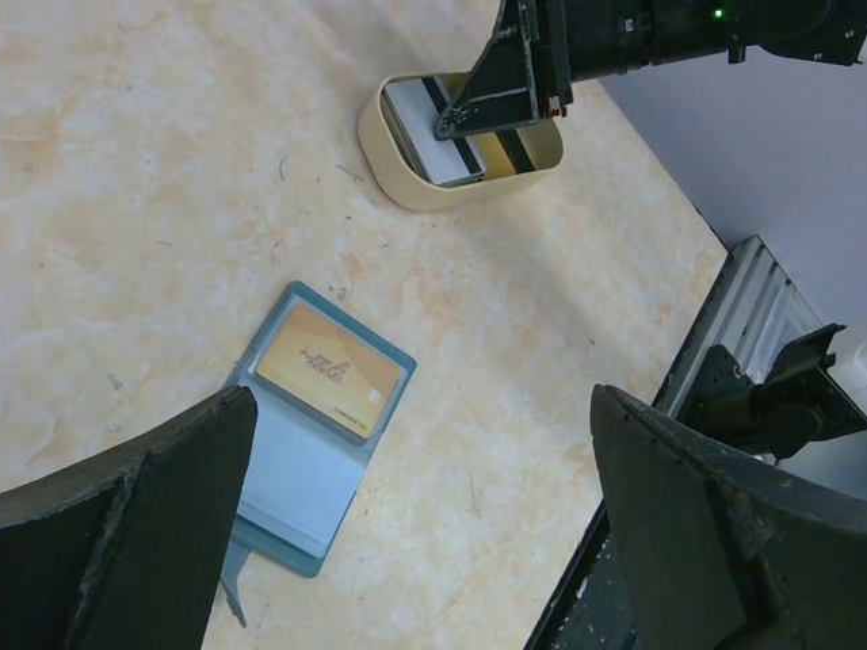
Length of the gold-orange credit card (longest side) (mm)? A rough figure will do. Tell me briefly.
Around 86 mm, longest side.
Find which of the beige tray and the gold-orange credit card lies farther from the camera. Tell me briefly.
It would be the beige tray.
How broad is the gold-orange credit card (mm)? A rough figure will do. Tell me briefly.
54 mm or so.
